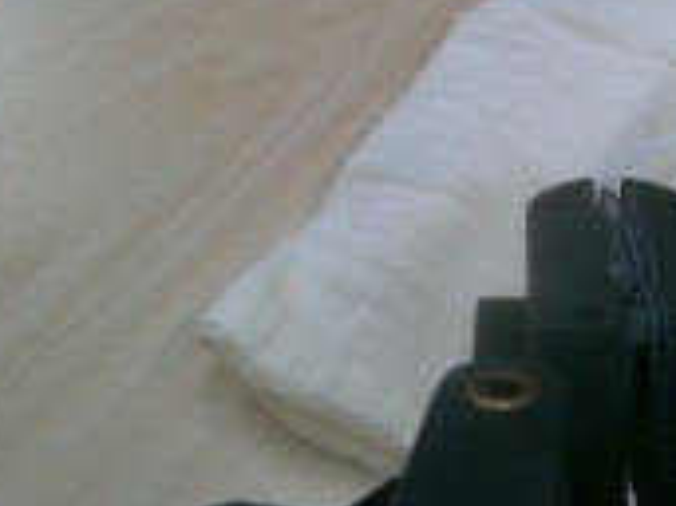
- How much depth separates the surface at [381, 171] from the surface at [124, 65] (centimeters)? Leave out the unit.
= 3.6
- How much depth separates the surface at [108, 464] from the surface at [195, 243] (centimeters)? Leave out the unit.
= 3.0
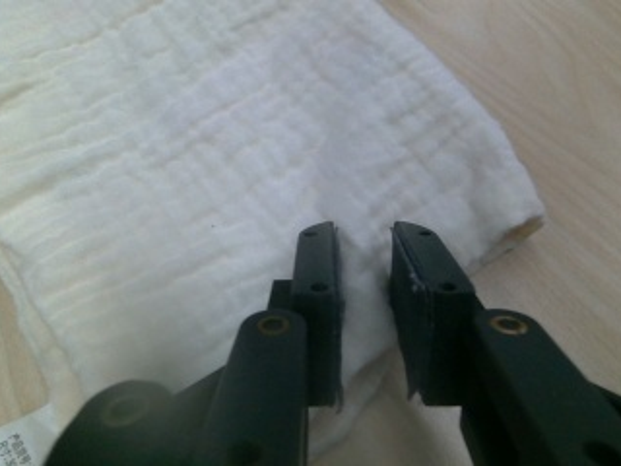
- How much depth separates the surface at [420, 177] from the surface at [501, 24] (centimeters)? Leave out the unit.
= 4.4
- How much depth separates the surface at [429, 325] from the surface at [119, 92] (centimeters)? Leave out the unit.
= 6.1
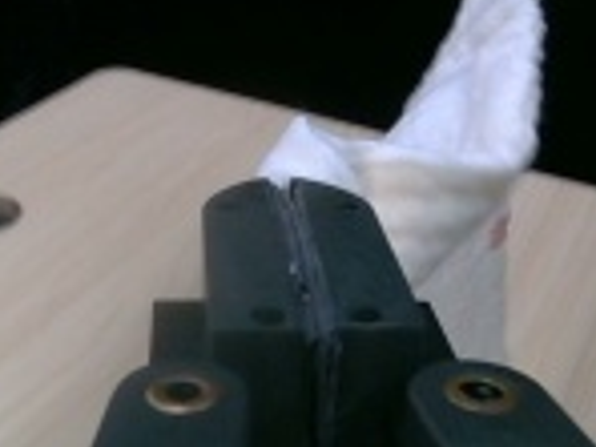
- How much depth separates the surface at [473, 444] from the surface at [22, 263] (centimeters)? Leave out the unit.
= 46.8
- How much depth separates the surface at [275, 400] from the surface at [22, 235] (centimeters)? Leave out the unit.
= 48.0
